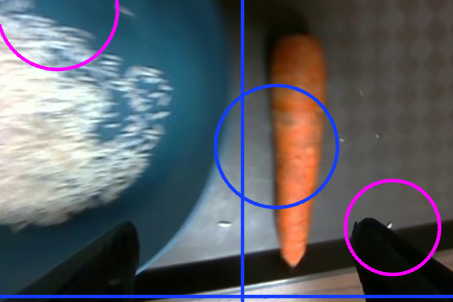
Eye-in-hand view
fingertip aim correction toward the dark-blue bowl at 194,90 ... 0.025 m to the left, then 0.015 m up.
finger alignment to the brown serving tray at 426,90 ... 0.110 m to the right, then 0.001 m up.
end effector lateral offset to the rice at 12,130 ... 0.120 m to the left.
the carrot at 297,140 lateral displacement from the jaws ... 0.027 m to the right.
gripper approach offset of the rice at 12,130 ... 0.076 m.
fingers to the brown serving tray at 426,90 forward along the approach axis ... 0.116 m.
